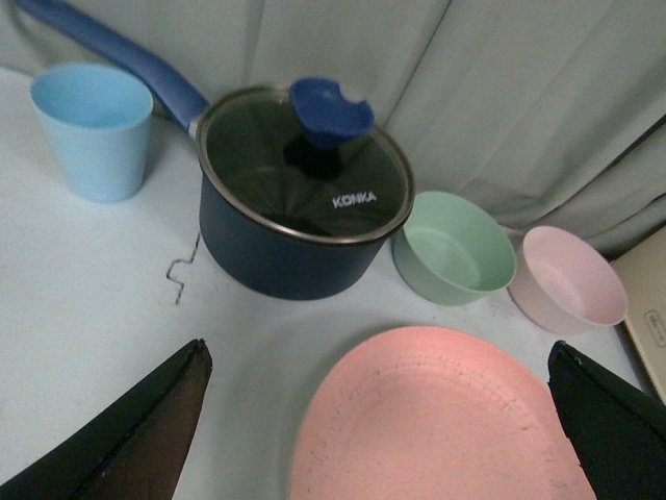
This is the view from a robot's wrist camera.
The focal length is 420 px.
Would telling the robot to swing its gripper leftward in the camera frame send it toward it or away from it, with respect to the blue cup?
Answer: Toward it.
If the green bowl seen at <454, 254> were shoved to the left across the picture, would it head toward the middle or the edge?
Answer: The middle.
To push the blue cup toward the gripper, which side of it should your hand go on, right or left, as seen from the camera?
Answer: Left.
